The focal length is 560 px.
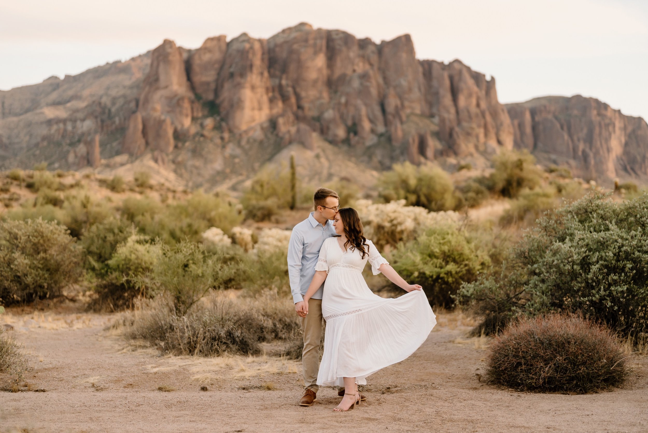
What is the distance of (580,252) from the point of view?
304 inches

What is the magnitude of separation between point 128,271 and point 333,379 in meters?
9.90

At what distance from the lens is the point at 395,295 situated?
13.2 metres

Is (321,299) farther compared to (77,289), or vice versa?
(77,289)

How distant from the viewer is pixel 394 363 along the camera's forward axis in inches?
209

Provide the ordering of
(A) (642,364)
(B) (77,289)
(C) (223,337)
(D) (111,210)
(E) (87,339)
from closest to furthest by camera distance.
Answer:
1. (A) (642,364)
2. (C) (223,337)
3. (E) (87,339)
4. (B) (77,289)
5. (D) (111,210)

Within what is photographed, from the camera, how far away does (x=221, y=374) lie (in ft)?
23.7

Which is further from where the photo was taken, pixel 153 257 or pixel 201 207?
pixel 201 207

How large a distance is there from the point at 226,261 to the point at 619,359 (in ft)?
39.9

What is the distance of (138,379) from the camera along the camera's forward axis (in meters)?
7.00

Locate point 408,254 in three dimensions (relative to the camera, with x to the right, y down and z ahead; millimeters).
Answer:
(1914, 867, 12812)

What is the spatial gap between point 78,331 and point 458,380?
7758 millimetres

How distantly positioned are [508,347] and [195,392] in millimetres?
3507

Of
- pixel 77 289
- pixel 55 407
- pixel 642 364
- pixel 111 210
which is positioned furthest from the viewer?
pixel 111 210

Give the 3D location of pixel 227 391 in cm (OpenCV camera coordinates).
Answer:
(-108, 196, 632)

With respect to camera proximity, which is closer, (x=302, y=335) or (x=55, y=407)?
(x=55, y=407)

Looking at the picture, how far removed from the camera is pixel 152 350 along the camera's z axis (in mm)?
8859

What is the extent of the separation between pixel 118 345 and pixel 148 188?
3303 centimetres

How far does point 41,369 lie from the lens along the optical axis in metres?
7.61

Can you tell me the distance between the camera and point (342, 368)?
5.21 m

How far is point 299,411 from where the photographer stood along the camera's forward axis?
5.18 m

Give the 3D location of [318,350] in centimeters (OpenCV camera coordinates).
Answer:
(-6, 128, 543)

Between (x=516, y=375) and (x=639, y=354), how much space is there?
2466mm
